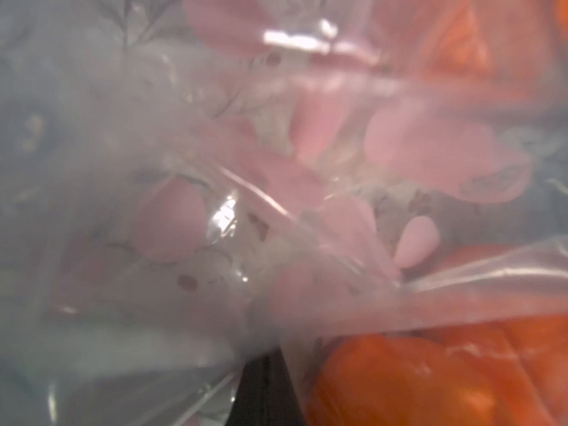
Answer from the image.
**Question:** Estimate the distance between the camera and the point at (x=224, y=232). In metres, please. Answer in a sentence.
**Answer:** The distance from the camera to the point at (x=224, y=232) is 0.098 m.

**Question:** Checking: how far is the point at (x=233, y=71) from the point at (x=239, y=65) (metres)? Answer in a sentence.
**Answer:** The distance from the point at (x=233, y=71) to the point at (x=239, y=65) is 0.004 m.

**Question:** I need to know if the point at (x=295, y=118) is closer than 0.05 m to the camera.
**Answer:** no

**Question:** What's the distance between the point at (x=130, y=46) and the point at (x=224, y=232) (metres)? Answer in a sentence.
**Answer:** The 3D distance between the point at (x=130, y=46) and the point at (x=224, y=232) comes to 0.075 m.

